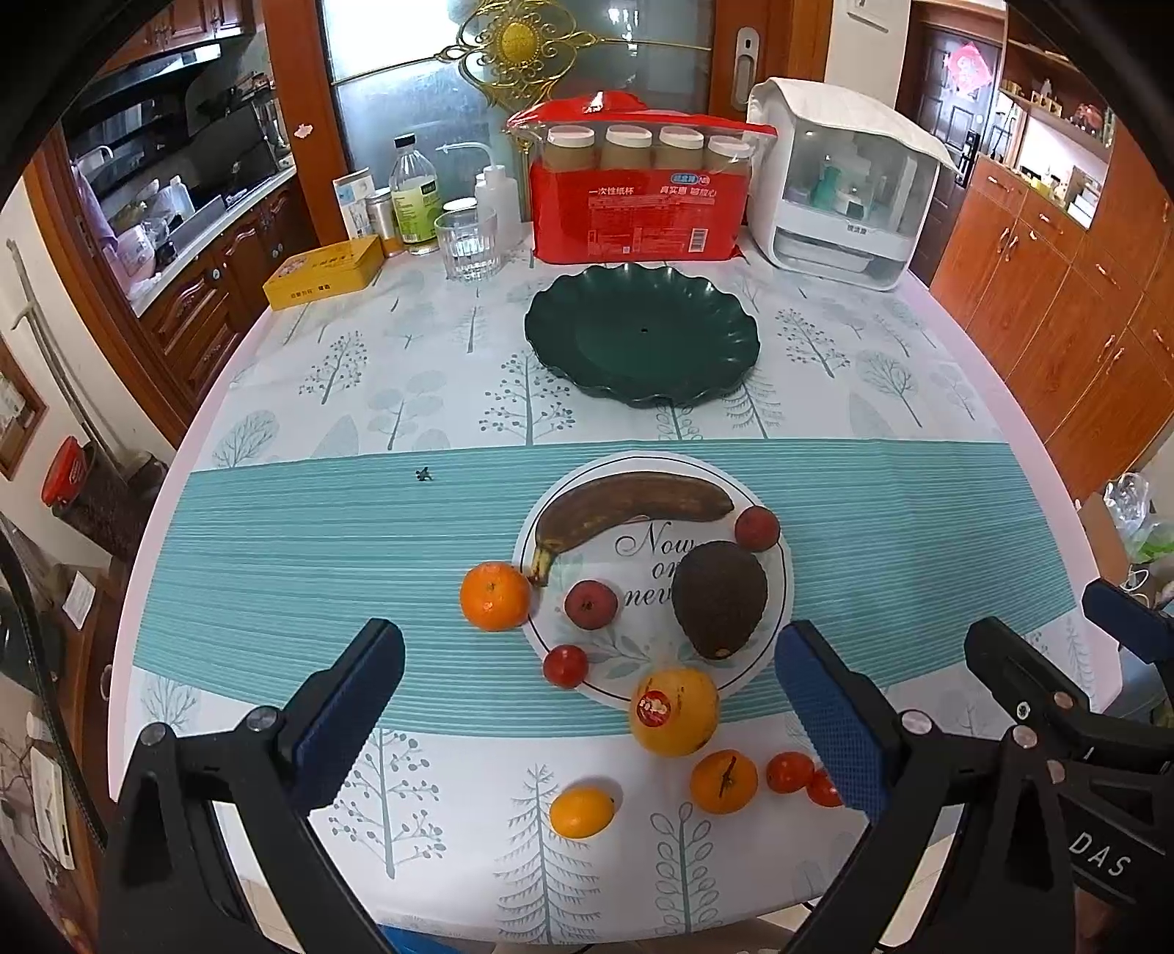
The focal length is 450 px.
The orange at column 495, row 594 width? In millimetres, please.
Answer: about 44 mm
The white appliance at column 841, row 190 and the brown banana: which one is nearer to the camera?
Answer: the brown banana
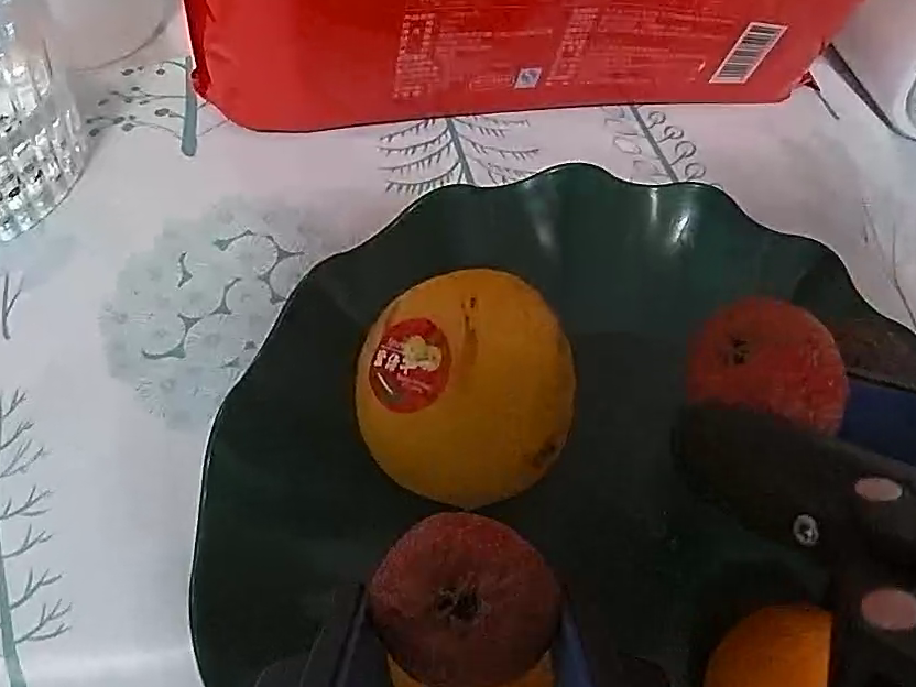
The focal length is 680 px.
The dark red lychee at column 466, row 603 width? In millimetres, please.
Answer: about 31 mm
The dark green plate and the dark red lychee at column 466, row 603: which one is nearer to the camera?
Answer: the dark red lychee
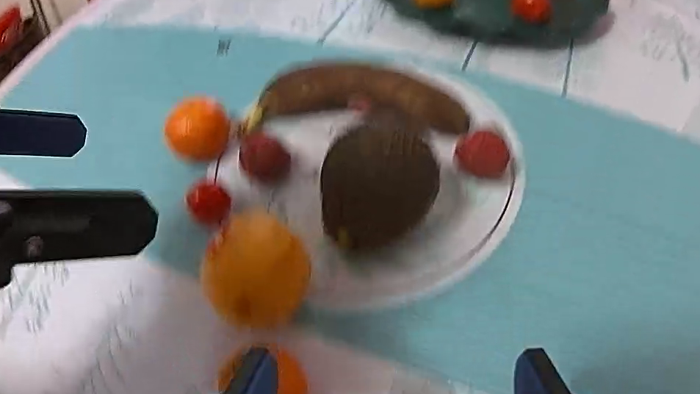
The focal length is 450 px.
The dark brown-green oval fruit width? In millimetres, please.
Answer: about 57 mm
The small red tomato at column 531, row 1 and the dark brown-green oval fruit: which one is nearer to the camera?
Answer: the dark brown-green oval fruit
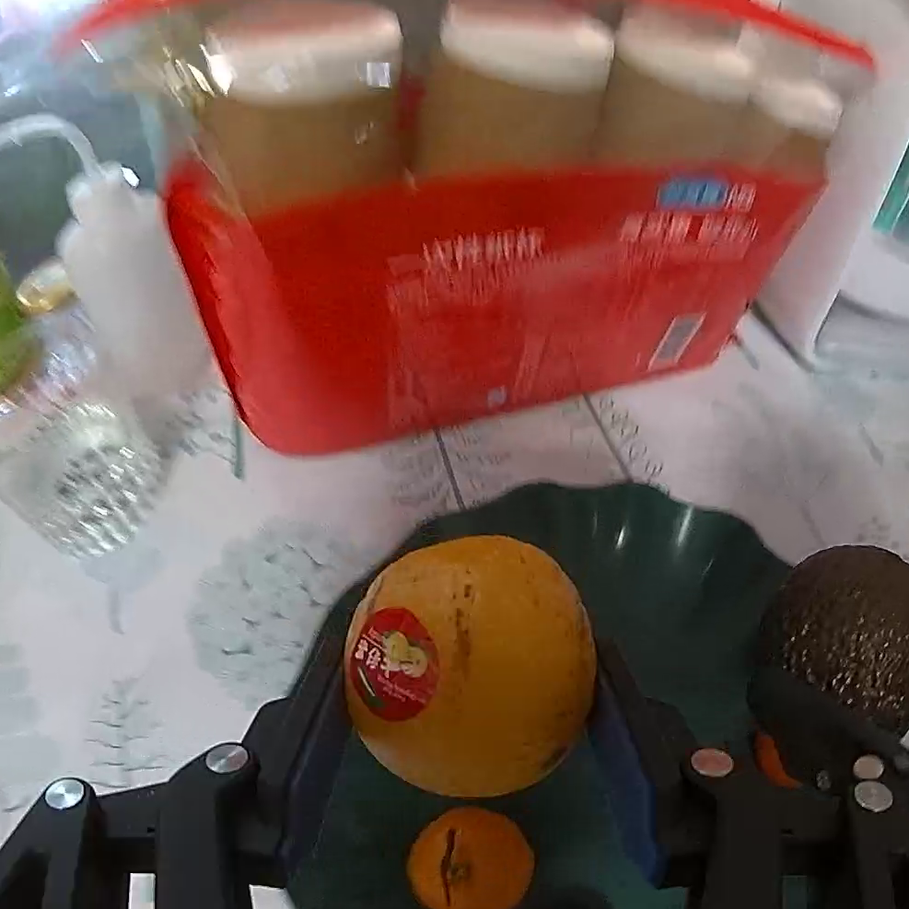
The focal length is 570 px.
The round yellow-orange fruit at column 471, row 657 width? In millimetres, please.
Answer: about 46 mm
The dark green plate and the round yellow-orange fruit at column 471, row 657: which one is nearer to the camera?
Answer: the round yellow-orange fruit
